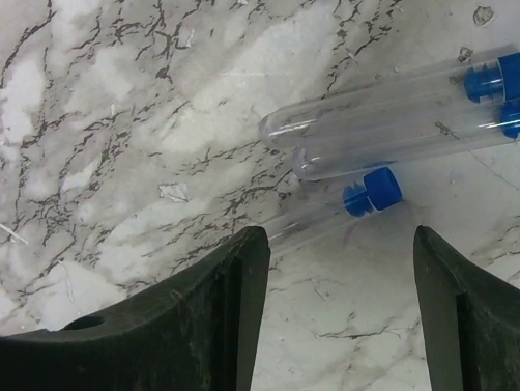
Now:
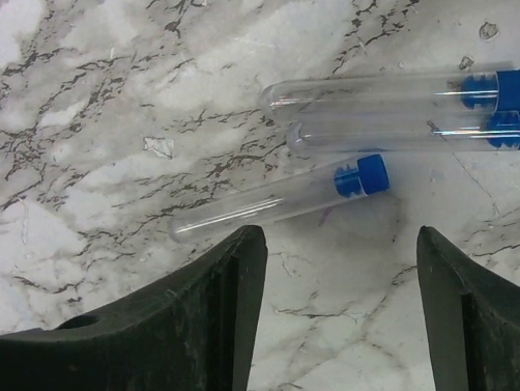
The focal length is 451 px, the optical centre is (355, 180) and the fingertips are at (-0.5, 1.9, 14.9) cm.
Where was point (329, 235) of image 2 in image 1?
[355, 253]
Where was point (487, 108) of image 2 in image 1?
[494, 99]
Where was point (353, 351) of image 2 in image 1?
[402, 366]
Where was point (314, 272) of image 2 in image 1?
[347, 292]
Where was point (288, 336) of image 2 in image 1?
[334, 359]
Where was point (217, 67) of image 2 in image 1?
[212, 105]
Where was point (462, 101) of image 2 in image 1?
[467, 95]
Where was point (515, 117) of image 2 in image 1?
out of view
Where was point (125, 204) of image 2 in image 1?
[154, 252]
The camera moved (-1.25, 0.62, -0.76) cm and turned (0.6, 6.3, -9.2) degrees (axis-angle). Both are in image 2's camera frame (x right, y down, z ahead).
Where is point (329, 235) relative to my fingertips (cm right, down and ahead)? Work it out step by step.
Match in image 1: (355, 253)
Lens distortion: small
With the camera's turn undone = (355, 253) rotated by (-0.6, -6.3, 9.2) degrees = (293, 253)
Disparity in x = 293 − 329 = -36 px
Pixels from centre = 293 − 355 = -62 px
Depth = (focal length × move right − pixels from centre × move ahead) ÷ disparity = (451 × (-1.25) − (-62) × (-0.76)) ÷ (-36) = (-563.75 − 47.12) ÷ (-36) = -610.87 ÷ (-36) = 17.0 cm
Right of the camera = (x − centre x) × depth ÷ focal length = (329 − 355) × 17.0 ÷ 451 = -1.0 cm
Down from the camera = (y − centre y) × depth ÷ focal length = (235 − 180) × 17.0 ÷ 451 = 2.1 cm
Offset = (right, down, depth) − fingertips = (-1.0, 2.1, 17.0) − (-0.5, 1.9, 14.9) = (-0.5, 0.2, 2.1) cm
Is that point where the fingertips would close? maybe
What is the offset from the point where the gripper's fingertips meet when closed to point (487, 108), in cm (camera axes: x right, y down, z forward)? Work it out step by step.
Match in image 1: (494, 99)
Lens distortion: small
With the camera's turn undone = (494, 99) rotated by (-0.6, -6.3, 9.2) degrees = (452, 125)
Disparity in x = 452 − 487 = -35 px
Pixels from centre = 452 − 355 = 97 px
Depth = (focal length × move right − pixels from centre × move ahead) ÷ disparity = (451 × (-1.25) − 97 × (-0.76)) ÷ (-35) = (-563.75 − (-73.72)) ÷ (-35) = -490.03 ÷ (-35) = 14.0 cm
Right of the camera = (x − centre x) × depth ÷ focal length = (487 − 355) × 14.0 ÷ 451 = 4.1 cm
Down from the camera = (y − centre y) × depth ÷ focal length = (108 − 180) × 14.0 ÷ 451 = -2.2 cm
Offset = (right, down, depth) − fingertips = (4.1, -2.2, 14.0) − (-0.5, 1.9, 14.9) = (4.6, -4.1, -0.9) cm
Is that point where the fingertips would close? no
